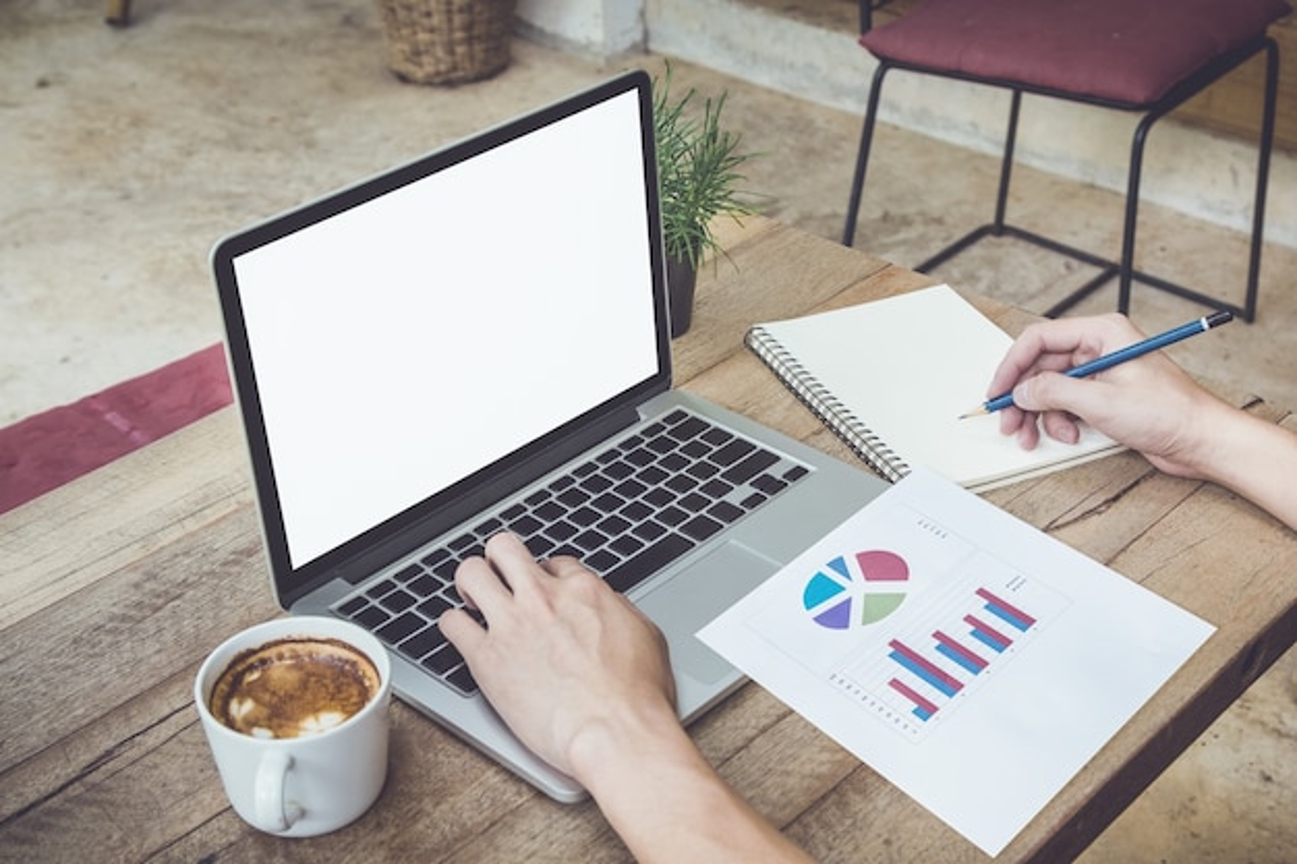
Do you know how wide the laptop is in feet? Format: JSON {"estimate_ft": 0.9}
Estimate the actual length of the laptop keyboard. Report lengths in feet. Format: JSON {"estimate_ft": 0.8}
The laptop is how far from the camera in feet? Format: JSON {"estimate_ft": 4.2}
